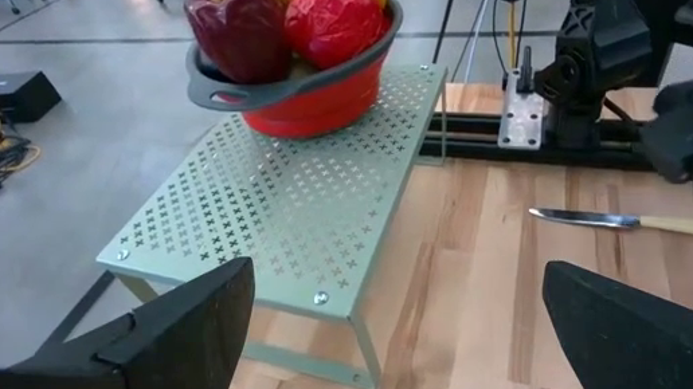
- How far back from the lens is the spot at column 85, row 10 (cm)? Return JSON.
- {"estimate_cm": 433.3}
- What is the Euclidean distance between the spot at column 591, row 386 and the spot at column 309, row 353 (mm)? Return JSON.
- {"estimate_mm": 341}
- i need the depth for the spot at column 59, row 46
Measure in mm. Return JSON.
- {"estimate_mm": 3776}
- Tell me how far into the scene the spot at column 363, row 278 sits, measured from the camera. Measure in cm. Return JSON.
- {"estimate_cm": 28.4}
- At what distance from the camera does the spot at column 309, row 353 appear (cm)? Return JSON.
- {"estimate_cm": 39.9}
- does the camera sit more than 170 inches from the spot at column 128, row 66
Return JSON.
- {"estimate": false}
